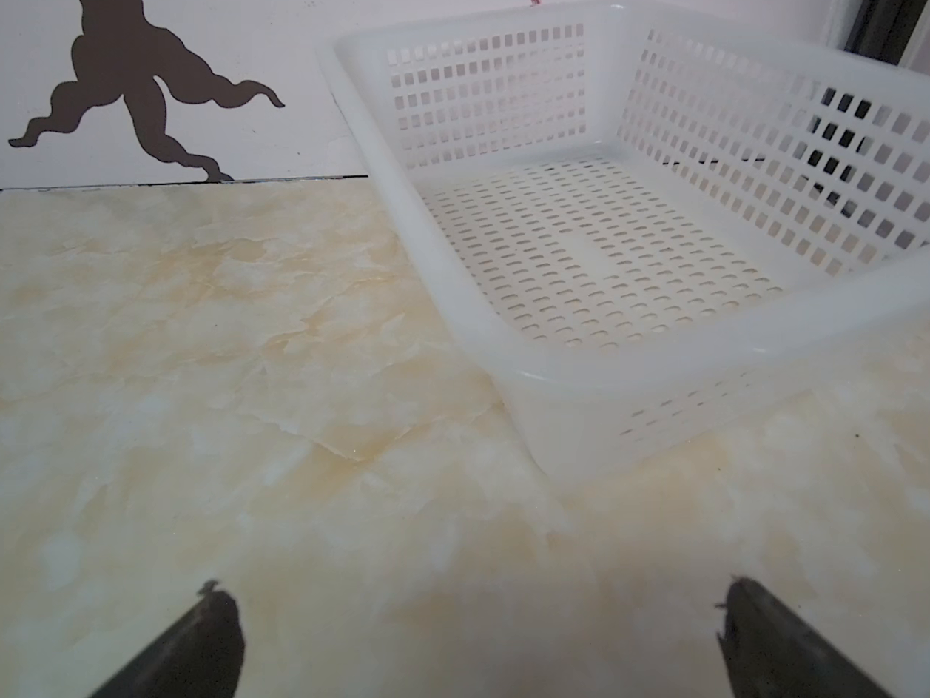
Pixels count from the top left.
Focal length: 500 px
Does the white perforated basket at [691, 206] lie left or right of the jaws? Looks like right.
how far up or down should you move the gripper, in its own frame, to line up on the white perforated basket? I'd say 4 millimetres up.
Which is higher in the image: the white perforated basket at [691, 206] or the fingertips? The white perforated basket at [691, 206] is higher in the image.
